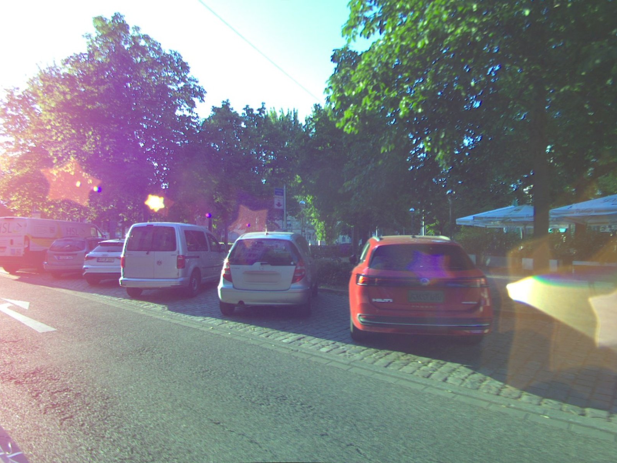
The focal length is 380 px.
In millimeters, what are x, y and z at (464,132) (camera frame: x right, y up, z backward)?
(2735, 1681, -6899)

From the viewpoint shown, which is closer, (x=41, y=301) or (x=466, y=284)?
(x=466, y=284)

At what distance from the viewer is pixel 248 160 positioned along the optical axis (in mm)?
21279

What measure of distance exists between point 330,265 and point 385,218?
693 cm

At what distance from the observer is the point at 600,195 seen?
1601cm

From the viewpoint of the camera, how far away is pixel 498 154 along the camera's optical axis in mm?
10887

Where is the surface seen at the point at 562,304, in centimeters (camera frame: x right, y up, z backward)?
(462, -129, -727)

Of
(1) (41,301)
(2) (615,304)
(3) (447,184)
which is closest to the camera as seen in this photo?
(2) (615,304)

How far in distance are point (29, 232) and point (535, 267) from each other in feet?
56.5

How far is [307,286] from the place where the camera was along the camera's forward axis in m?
6.97

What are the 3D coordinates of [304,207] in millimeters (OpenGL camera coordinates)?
(-283, 1536, -25142)

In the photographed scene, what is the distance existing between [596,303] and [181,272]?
8.69m

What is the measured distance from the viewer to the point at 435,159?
8.58 metres

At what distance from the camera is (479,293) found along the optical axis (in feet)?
14.9

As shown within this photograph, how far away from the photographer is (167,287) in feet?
28.4

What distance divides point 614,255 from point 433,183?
7.65 metres

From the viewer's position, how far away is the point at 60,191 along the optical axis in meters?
19.7

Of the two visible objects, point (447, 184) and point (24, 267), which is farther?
point (24, 267)

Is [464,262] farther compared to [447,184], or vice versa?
[447,184]

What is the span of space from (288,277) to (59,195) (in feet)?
63.5

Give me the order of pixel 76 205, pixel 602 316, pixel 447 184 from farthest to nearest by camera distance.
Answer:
pixel 76 205, pixel 447 184, pixel 602 316

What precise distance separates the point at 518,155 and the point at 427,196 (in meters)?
3.17

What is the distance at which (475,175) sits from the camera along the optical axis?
9368mm
